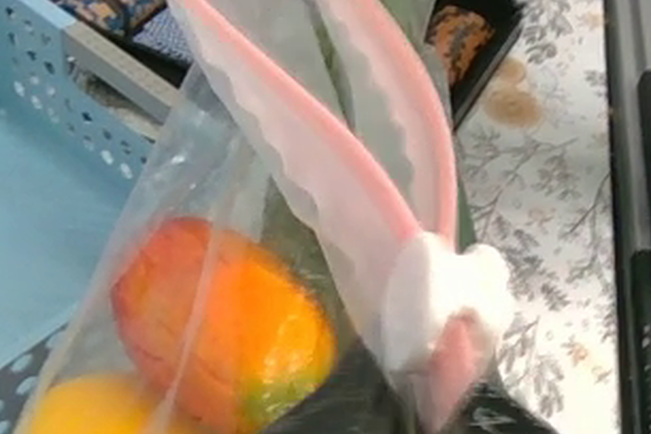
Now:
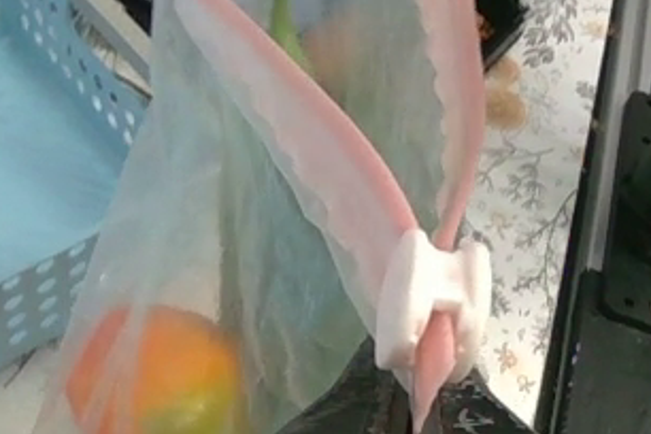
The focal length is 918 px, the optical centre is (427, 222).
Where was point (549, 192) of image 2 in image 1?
[582, 180]
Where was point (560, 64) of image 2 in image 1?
[565, 57]
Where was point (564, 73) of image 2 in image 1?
[571, 65]
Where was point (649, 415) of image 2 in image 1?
out of view
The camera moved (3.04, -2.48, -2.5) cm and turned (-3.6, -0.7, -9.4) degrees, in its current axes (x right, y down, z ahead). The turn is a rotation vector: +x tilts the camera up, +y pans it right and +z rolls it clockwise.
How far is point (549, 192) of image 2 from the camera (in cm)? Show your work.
Match in image 1: (582, 180)
Lens distortion: small
Without the rotation = (582, 180) rotated by (3.6, 0.7, 9.4) degrees = (604, 149)
Disparity in x = 604 - 549 = 55 px
Pixels from centre = 604 - 427 = 177 px
Depth = (focal length * move right - pixels from centre * move ahead) / disparity = (918 * 3.04 - 177 * (-2.5)) / 55 = (2790.72 - (-442.5)) / 55 = 3233.22 / 55 = 58.8 cm
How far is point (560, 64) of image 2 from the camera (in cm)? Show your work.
Match in image 1: (565, 57)
Lens distortion: small
Without the rotation = (565, 57) rotated by (3.6, 0.7, 9.4) degrees = (609, 23)
Disparity in x = 609 - 560 = 49 px
Pixels from centre = 609 - 427 = 182 px
Depth = (focal length * move right - pixels from centre * move ahead) / disparity = (918 * 3.04 - 182 * (-2.5)) / 49 = (2790.72 - (-455)) / 49 = 3245.72 / 49 = 66.2 cm
